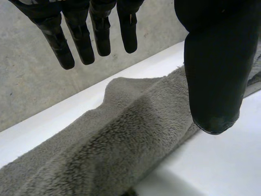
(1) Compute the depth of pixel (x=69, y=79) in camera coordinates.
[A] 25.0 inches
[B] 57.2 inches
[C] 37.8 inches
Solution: [A]
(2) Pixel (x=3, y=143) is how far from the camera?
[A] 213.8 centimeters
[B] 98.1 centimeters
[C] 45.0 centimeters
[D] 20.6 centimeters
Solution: [C]
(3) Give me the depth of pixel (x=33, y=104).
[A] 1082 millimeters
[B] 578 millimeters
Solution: [B]
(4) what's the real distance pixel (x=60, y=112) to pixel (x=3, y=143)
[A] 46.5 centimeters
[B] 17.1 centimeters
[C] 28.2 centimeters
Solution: [B]
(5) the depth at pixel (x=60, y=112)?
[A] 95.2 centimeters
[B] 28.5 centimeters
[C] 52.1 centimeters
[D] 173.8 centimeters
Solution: [C]
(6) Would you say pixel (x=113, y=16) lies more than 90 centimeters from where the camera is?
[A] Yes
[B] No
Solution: [B]
